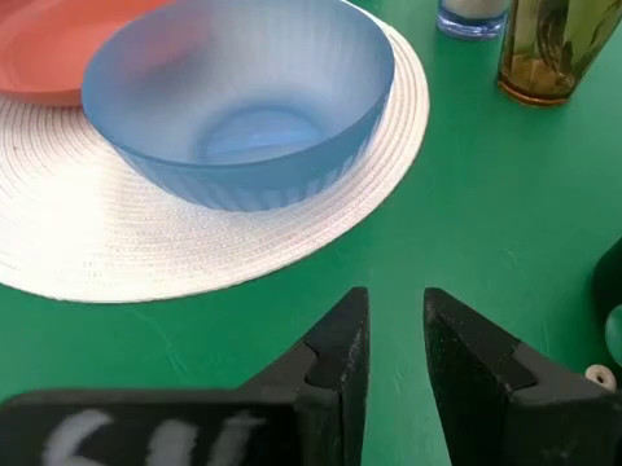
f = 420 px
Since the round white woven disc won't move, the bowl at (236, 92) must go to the left in the image to meet it.
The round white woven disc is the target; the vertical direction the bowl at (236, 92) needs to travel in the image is down.
